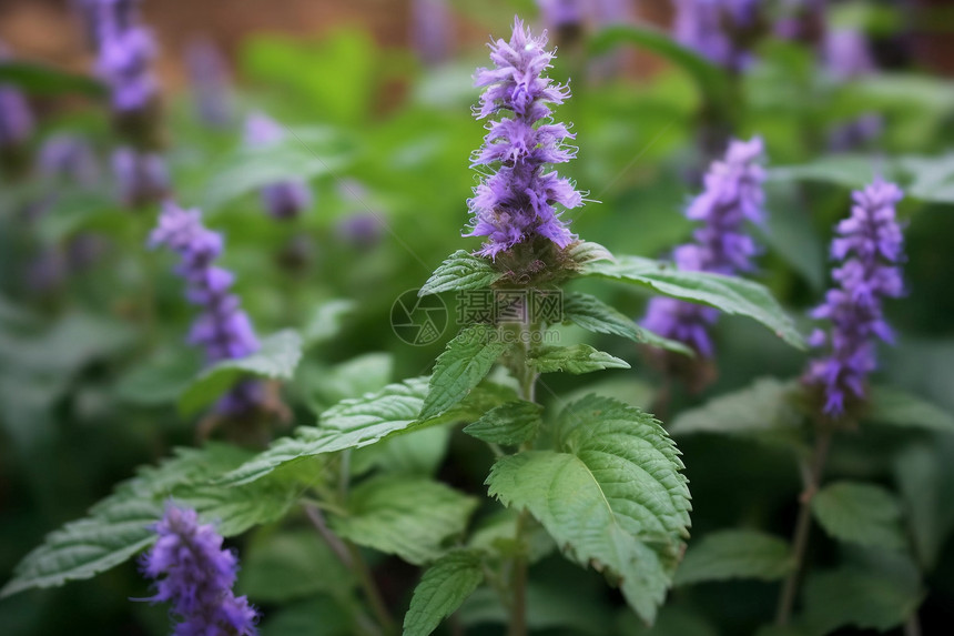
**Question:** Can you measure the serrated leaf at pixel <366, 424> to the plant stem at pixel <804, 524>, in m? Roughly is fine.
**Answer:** about 0.16m

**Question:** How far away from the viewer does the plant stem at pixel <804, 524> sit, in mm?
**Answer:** about 375mm

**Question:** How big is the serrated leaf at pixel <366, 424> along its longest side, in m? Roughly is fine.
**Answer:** about 0.09m

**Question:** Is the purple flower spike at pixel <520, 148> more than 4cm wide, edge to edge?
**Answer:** no

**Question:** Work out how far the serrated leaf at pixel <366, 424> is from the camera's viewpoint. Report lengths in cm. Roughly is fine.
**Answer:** about 31cm

